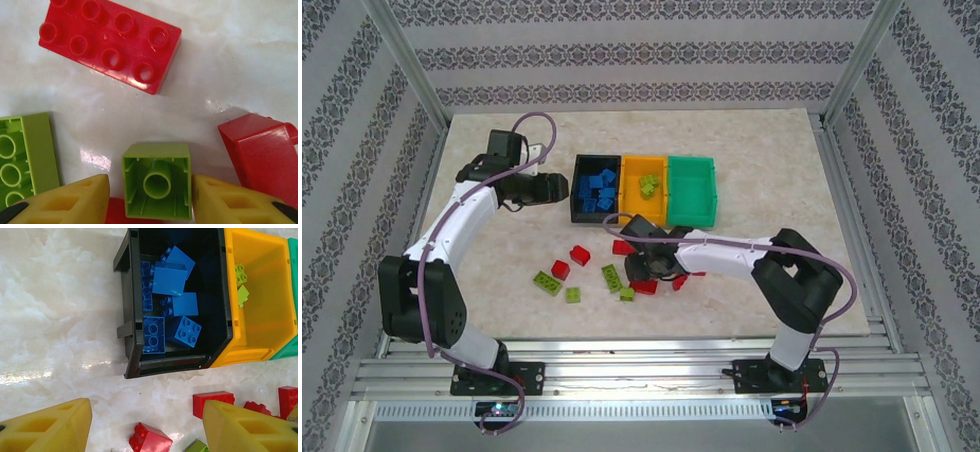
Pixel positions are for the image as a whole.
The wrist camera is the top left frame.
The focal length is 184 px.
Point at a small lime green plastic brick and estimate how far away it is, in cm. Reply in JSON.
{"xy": [158, 179], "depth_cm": 9.5}
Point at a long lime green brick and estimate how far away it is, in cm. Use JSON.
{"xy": [23, 159], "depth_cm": 10.3}
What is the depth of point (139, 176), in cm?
10.0
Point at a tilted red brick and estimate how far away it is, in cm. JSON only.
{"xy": [260, 150], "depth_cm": 7.3}
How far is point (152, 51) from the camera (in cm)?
8.2
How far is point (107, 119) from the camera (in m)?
0.109
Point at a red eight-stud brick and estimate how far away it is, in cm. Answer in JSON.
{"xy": [109, 44], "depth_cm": 8.5}
